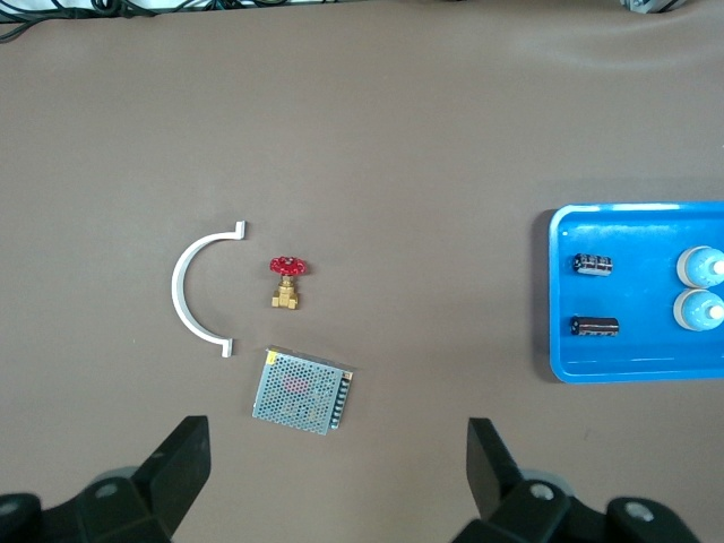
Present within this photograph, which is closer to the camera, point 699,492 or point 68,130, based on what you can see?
point 68,130

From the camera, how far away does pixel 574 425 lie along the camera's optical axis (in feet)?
2.223

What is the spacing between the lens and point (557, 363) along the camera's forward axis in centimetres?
64.0

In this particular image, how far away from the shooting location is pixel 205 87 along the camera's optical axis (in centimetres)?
64.7

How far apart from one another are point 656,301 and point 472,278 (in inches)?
11.46

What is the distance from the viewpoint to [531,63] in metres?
0.661

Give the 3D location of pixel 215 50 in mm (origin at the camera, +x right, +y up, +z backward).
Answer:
(-223, 336, -647)

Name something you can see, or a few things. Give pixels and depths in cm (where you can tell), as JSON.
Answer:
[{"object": "white curved bracket", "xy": [179, 290], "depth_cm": 63.9}, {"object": "mesh-covered power supply", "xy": [302, 389]}, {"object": "red-handled brass valve", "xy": [287, 281], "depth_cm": 63.5}]

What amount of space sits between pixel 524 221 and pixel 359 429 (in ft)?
1.328

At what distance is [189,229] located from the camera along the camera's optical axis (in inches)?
25.67

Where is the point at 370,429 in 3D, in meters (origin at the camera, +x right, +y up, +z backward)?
(0.007, -0.233, -0.668)

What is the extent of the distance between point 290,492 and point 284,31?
0.697m

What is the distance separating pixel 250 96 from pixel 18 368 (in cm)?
53.4

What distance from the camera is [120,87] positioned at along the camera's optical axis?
644 mm

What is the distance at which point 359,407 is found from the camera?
66.7cm

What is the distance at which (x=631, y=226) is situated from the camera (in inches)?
26.35
